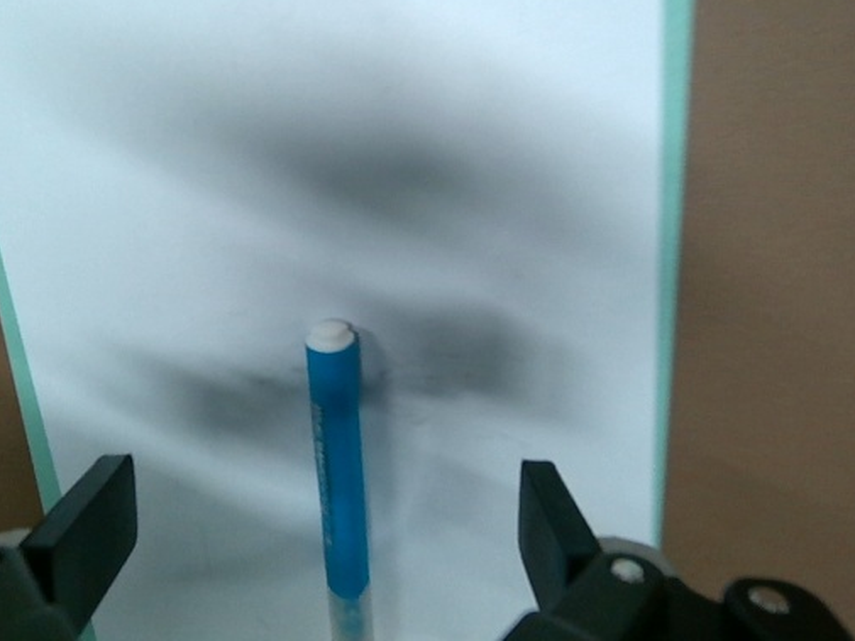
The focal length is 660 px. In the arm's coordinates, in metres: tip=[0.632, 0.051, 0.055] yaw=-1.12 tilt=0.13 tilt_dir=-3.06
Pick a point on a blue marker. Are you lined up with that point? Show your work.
Blue marker: at (332, 352)
Going straight down, the gripper lands at: (347, 393)
Gap right in the image: about -0.005 m
Gap up in the image: about 0.013 m
Image right, in the arm's axes = (cos(yaw), sin(yaw)) = (cos(-1.12), sin(-1.12)) = (0.436, -0.900)
Image up, in the arm's axes = (-sin(yaw), cos(yaw)) = (0.900, 0.436)
Move = gap right * image right + gap up * image up = -0.005 * (0.436, -0.900) + 0.013 * (0.900, 0.436) = (0.010, 0.010) m
Target = tip + move = (0.632, 0.051) + (0.010, 0.010) = (0.642, 0.061) m
Length of the move = sqrt(0.010^2 + 0.010^2) = 0.014 m
Lined up (within 0.02 m)? 0.014 < 0.02, so yes
